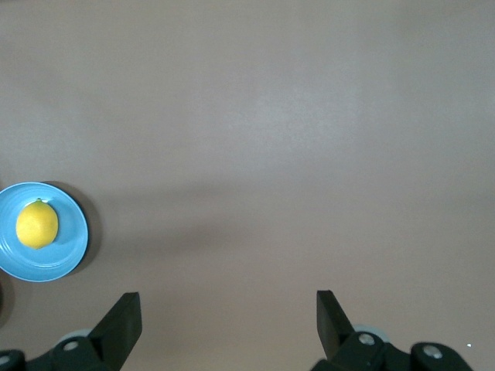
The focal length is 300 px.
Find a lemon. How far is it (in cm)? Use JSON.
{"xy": [37, 224], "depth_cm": 53.3}
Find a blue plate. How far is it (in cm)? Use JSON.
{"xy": [71, 248], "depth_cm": 59.5}
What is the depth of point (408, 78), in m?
0.576
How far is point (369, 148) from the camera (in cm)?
59.1
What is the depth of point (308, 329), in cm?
63.6
